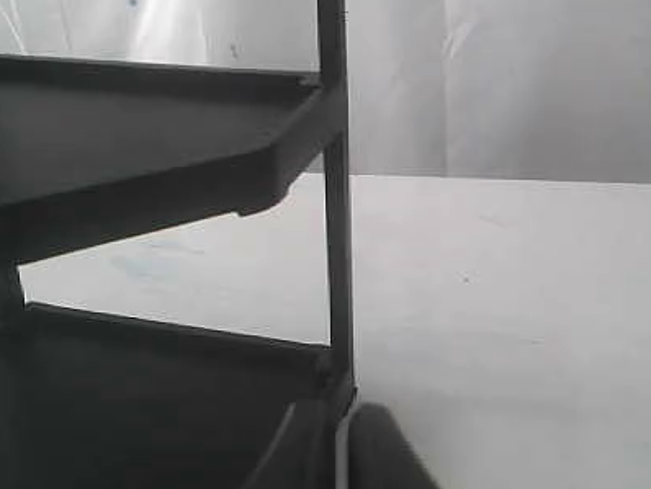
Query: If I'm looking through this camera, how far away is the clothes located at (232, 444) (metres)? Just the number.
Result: not visible
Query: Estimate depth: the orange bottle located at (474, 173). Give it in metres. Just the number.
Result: can't see any orange bottle
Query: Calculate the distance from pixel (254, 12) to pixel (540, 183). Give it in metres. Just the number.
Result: 0.310
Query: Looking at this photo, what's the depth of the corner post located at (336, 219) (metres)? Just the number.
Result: 0.389
